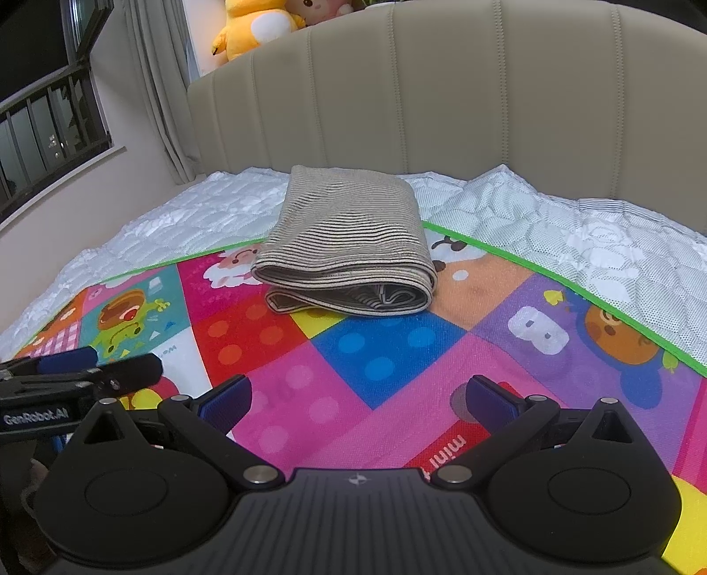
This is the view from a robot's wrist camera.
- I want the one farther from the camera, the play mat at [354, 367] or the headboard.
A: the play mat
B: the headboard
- B: the headboard
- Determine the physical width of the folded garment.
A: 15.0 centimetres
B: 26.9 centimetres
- A: 15.0 centimetres
